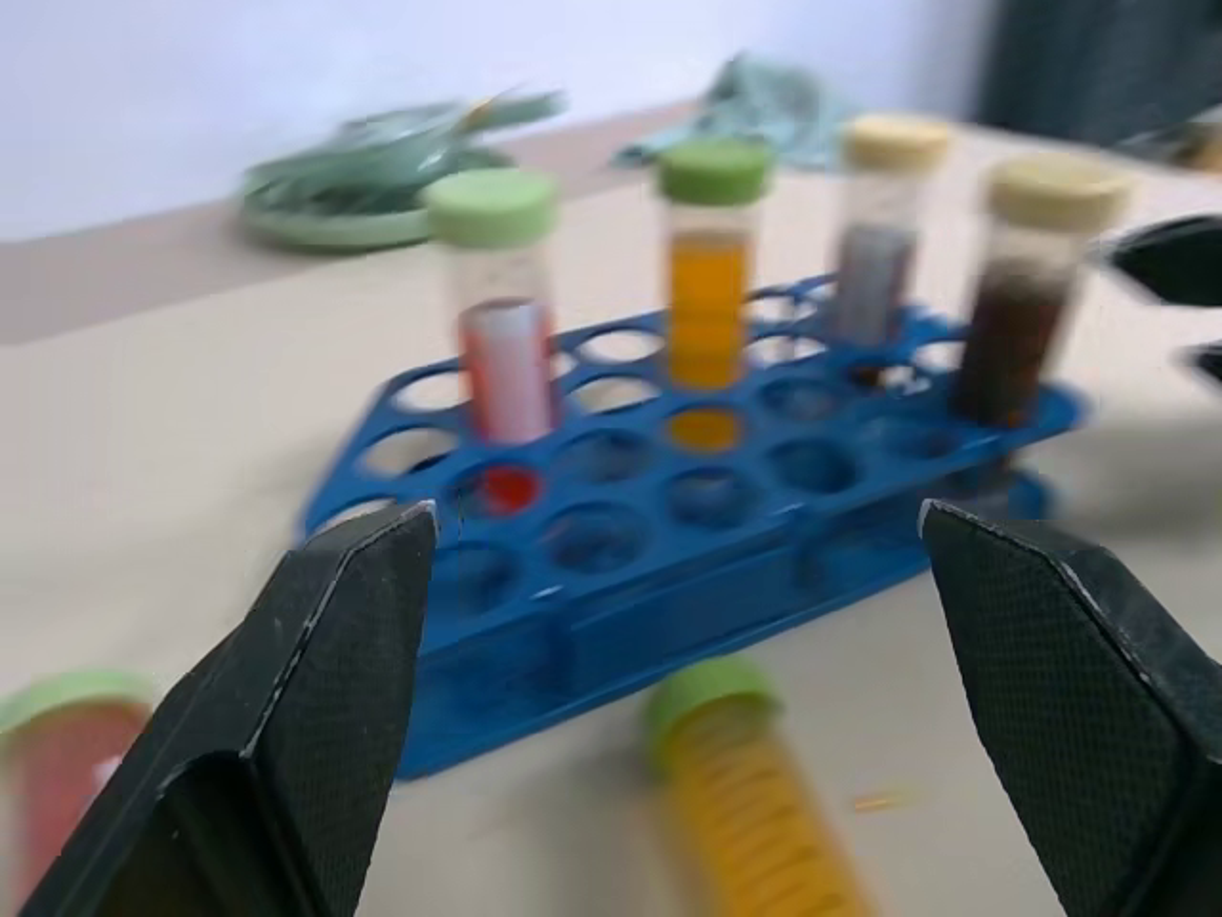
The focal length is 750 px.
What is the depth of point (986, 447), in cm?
22.6
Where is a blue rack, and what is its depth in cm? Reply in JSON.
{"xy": [655, 554], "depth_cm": 19.0}
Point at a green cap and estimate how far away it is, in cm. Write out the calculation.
Location: (482, 209)
Opposite edges: (426, 209), (554, 209)
Size in pixels = 554 - 426 = 128 px
True size ≈ 3.4 cm
Distance = focal length · true size / size in pixels = 750 · 3.4 / 128 = 19.9 cm
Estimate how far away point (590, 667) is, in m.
0.204
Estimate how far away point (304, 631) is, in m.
0.065
